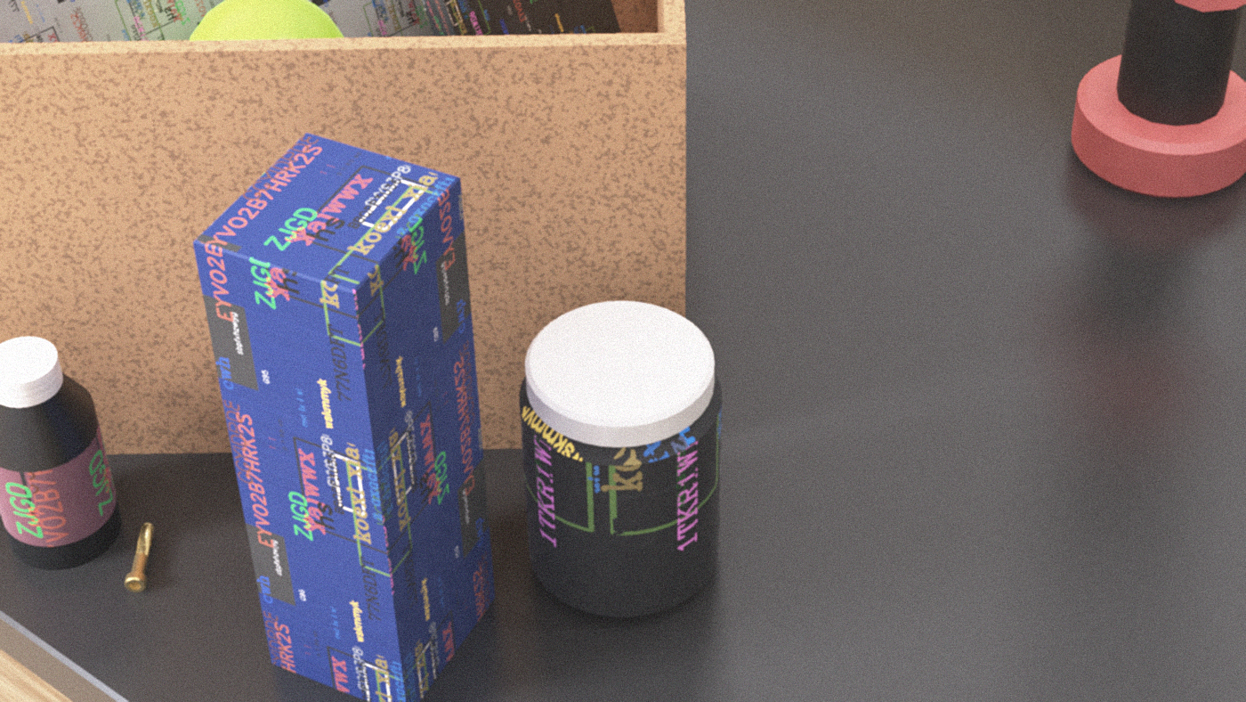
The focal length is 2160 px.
Query: Tell me the distance between the camera and the box located at 353,413.
Result: 30.5 inches
Query: What's the range from the camera to pixel 11,485?
Result: 36.1 inches
Query: please estimate depth for the bolt located at 141,560
Result: 37.1 inches
